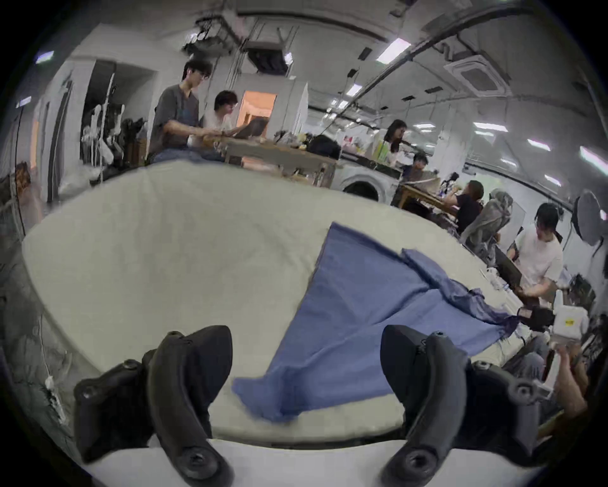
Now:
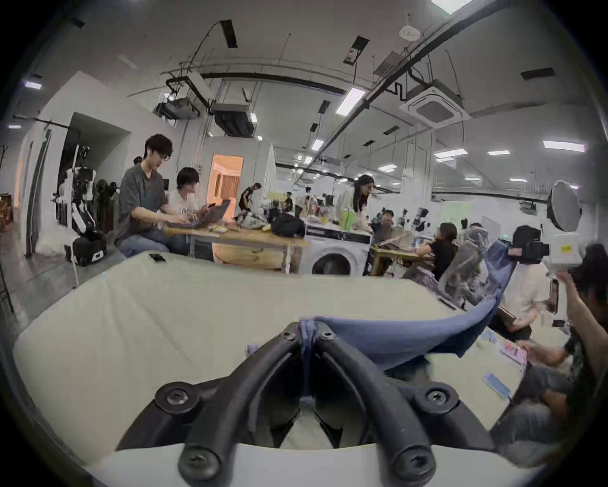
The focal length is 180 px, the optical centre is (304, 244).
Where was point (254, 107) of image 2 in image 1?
[289, 47]
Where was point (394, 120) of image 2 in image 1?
[437, 80]
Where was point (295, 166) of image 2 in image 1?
[328, 111]
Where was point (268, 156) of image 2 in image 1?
[302, 95]
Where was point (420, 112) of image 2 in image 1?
[465, 75]
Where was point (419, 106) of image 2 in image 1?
[464, 69]
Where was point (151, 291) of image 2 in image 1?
[190, 176]
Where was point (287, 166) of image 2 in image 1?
[320, 110]
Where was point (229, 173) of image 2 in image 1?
[259, 113]
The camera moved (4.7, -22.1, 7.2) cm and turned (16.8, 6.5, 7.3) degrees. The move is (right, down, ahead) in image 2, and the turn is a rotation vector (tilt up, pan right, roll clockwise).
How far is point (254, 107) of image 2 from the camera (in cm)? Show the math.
In image 1: (289, 47)
Lens distortion: too large to triangulate
Depth ≈ 597.1 cm
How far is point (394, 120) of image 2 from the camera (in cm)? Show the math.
In image 1: (437, 80)
Lens distortion: too large to triangulate
Depth ≈ 557.1 cm
